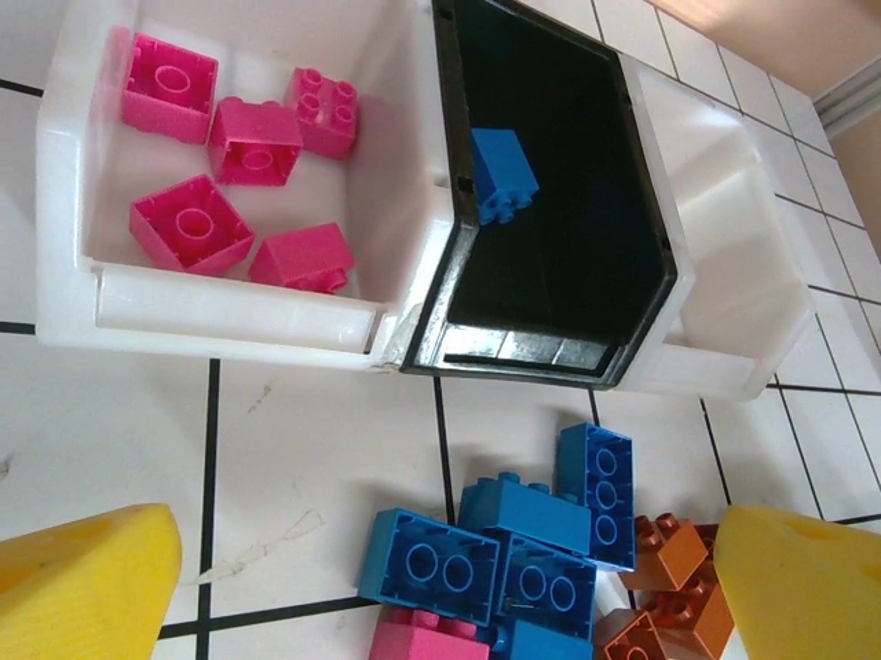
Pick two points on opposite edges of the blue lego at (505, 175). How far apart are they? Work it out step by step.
Real span ≈ 4.9 cm
Opposite edges: (502, 130), (509, 220)
Span in the image = sqrt((509 - 502)^2 + (220 - 130)^2) = 90 px
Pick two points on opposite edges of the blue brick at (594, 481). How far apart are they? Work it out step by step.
Real span ≈ 6.3 cm
Opposite edges: (593, 425), (596, 561)
Span in the image = sqrt((596 - 593)^2 + (561 - 425)^2) = 136 px
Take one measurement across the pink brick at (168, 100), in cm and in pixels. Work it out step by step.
Real span ≈ 3.6 cm
Opposite edges: (161, 134), (179, 48)
Span in the image = sqrt((179 - 161)^2 + (134 - 48)^2) = 88 px
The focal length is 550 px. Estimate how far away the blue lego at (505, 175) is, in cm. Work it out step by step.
Distance = focal length * real span / span in the image = 550 * 4.9 / 90 = 29.9 cm
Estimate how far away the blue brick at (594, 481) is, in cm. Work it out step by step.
Distance = focal length * real span / span in the image = 550 * 6.3 / 136 = 25.5 cm
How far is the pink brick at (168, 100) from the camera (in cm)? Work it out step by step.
Distance = focal length * real span / span in the image = 550 * 3.6 / 88 = 22.5 cm
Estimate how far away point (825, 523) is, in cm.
8.3
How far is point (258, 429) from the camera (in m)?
0.211
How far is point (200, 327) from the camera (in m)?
0.179
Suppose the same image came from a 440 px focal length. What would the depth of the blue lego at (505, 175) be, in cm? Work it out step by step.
Distance = focal length * real span / span in the image = 440 * 4.9 / 90 = 24.0 cm
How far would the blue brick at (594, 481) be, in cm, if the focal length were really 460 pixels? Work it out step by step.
Distance = focal length * real span / span in the image = 460 * 6.3 / 136 = 21.3 cm
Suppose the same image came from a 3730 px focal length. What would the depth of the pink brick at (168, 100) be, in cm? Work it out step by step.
Distance = focal length * real span / span in the image = 3730 * 3.6 / 88 = 152.6 cm
